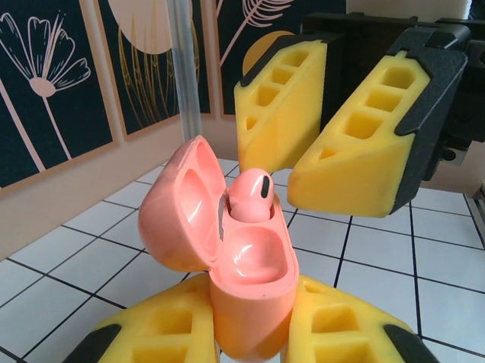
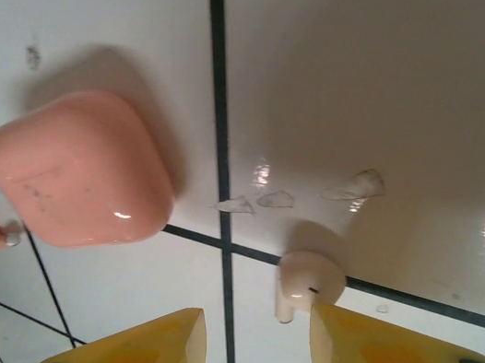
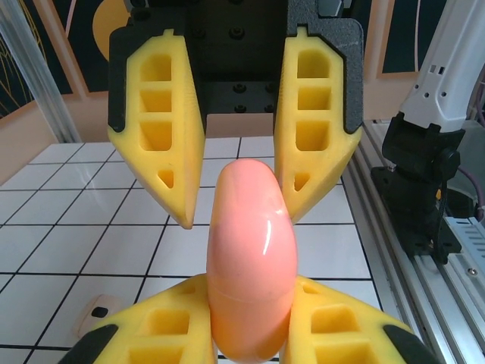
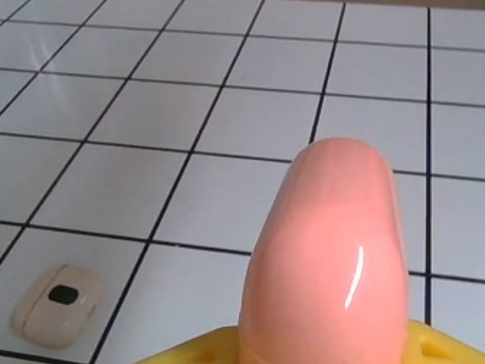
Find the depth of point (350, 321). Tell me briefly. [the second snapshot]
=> Looks like 3.0 inches.
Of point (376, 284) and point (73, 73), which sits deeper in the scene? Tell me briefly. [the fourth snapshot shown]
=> My answer is point (73, 73).
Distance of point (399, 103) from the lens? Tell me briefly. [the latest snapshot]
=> Depth: 20.5 inches.
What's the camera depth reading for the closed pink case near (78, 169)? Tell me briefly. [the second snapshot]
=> 3.8 inches or so.
